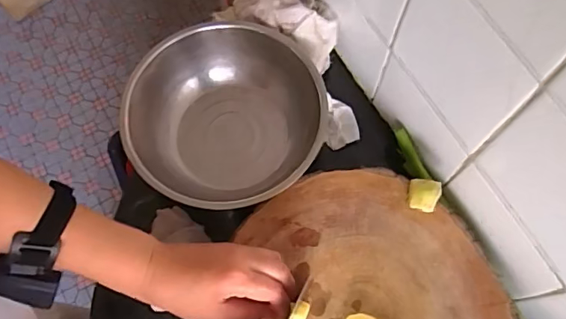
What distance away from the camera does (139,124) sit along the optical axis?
1.965 feet

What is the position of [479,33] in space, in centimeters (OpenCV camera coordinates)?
(17.4, -11.1, 42.6)

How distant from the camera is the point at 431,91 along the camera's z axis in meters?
0.535

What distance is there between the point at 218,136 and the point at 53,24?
125.6 centimetres

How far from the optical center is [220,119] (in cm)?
67.7

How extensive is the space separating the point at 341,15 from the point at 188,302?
1.386 ft

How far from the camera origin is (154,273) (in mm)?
431

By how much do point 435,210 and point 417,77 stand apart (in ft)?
0.499

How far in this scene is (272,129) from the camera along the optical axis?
2.182 ft

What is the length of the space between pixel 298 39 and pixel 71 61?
1.225 m

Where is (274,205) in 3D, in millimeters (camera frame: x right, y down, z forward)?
(-9, 53, 552)

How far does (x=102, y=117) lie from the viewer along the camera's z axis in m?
1.515

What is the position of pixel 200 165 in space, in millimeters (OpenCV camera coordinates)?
(-116, 9, 683)

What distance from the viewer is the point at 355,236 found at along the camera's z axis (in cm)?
54.2

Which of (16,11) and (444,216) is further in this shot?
(16,11)

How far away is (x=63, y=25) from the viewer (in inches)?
64.74

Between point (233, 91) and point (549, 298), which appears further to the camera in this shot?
point (233, 91)

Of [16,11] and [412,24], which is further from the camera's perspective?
[16,11]

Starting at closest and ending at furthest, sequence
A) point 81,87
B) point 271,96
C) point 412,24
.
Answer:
point 412,24, point 271,96, point 81,87

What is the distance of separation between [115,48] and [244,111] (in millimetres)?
1111

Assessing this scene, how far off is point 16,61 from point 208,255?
1478 mm

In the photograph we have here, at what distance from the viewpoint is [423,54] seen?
51.6 cm

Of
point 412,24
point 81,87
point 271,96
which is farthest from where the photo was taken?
point 81,87
